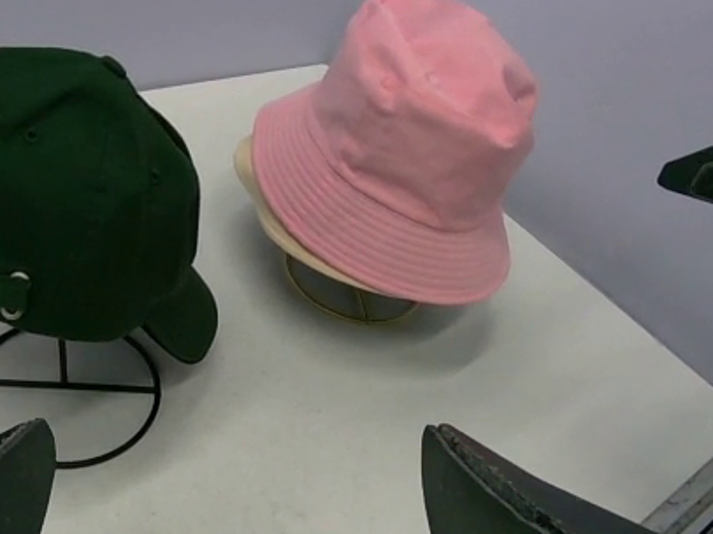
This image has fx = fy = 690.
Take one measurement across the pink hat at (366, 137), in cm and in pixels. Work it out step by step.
Physical span ≈ 22.5 cm
Edge pixels: (257, 117), (518, 166)
Span in the image = √((518 - 257)² + (166 - 117)²) = 266 px
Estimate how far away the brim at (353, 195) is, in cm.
58.6
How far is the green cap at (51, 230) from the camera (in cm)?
36.6
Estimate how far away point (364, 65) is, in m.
0.490
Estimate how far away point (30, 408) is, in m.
0.514
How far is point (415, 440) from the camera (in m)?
0.575
